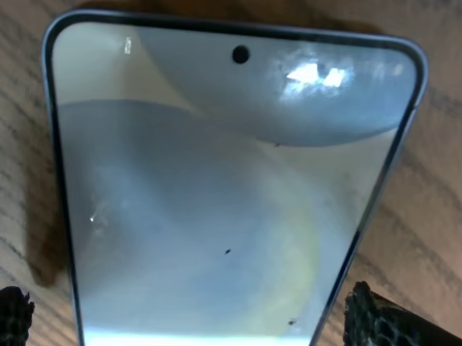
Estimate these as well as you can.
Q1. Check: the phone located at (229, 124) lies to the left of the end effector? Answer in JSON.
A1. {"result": false}

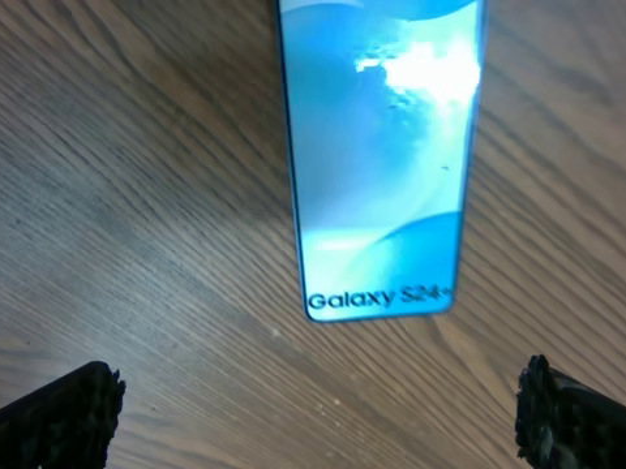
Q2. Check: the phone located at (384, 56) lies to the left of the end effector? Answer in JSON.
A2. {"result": false}

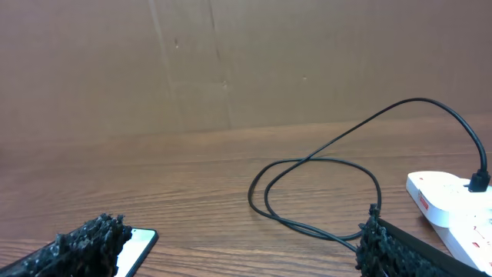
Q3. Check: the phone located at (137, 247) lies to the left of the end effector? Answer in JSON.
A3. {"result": true}

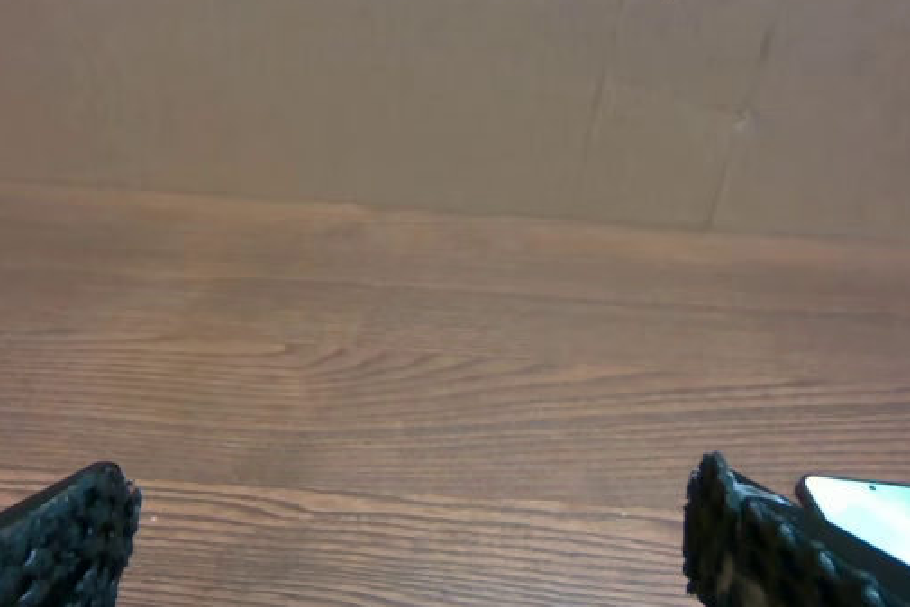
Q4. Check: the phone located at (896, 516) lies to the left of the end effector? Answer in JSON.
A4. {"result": false}

